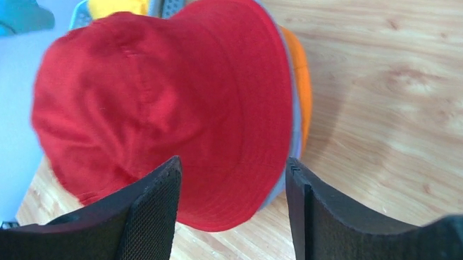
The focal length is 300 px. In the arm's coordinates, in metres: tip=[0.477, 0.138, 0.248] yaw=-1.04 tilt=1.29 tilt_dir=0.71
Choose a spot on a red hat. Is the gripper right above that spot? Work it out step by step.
Red hat: pixel (158, 88)
Going straight down, the gripper lands at: (350, 209)
Offset right in the image ≈ -0.056 m
Offset up in the image ≈ 0.056 m
Image right, in the arm's axes = (cos(yaw), sin(yaw)) = (cos(-1.04), sin(-1.04)) = (0.506, -0.862)
Image up, in the arm's axes = (-sin(yaw), cos(yaw)) = (0.862, 0.506)
Move = offset right × image right + offset up × image up = -0.056 × (0.506, -0.862) + 0.056 × (0.862, 0.506) = (0.020, 0.077) m
Goal = tip + move = (0.477, 0.138) + (0.020, 0.077) = (0.497, 0.215) m
Distance to move = √(0.020² + 0.077²) = 0.080 m
Lined up (within 0.02 m)? 0.080 ≥ 0.02, so no
